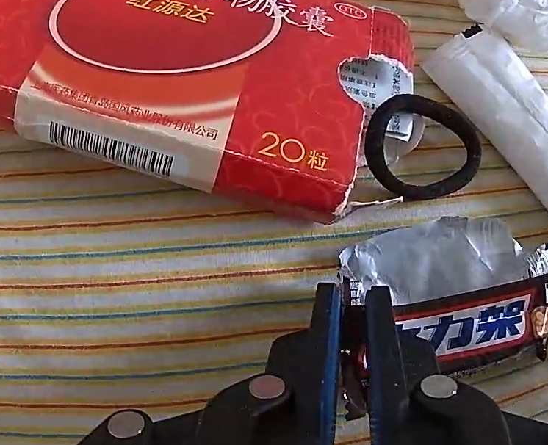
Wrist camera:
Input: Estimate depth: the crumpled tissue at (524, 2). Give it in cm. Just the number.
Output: 14.0
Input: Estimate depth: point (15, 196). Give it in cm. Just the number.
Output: 13.2
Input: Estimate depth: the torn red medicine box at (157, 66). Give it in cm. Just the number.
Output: 11.8
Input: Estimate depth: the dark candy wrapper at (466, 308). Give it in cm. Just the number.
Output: 12.1
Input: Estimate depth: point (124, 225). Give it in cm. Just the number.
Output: 13.3
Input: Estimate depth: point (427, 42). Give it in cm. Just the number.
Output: 16.6
